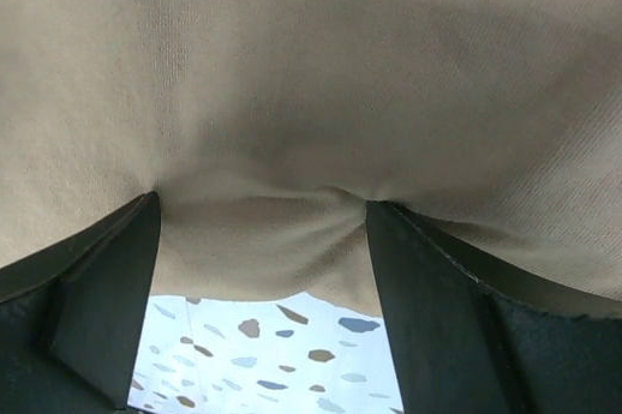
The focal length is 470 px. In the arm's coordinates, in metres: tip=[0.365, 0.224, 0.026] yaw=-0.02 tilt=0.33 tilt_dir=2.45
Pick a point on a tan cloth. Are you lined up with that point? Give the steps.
Tan cloth: at (276, 40)
Where the gripper would land: (262, 203)
Error right in the image: about 0.005 m
Error up in the image: about 0.057 m
Image right, in the arm's axes = (cos(yaw), sin(yaw)) = (cos(-0.02), sin(-0.02)) = (1.000, -0.020)
Image up, in the arm's axes = (-sin(yaw), cos(yaw)) = (0.020, 1.000)
Move = error right * image right + error up * image up = 0.005 * (1.000, -0.020) + 0.057 * (0.020, 1.000) = (0.006, 0.057) m
Target = tip + move = (0.365, 0.224) + (0.006, 0.057) = (0.371, 0.281) m
Length of the move = sqrt(0.006^2 + 0.057^2) = 0.057 m
Lined up (within 0.02 m)? 0.057 >= 0.02, so no
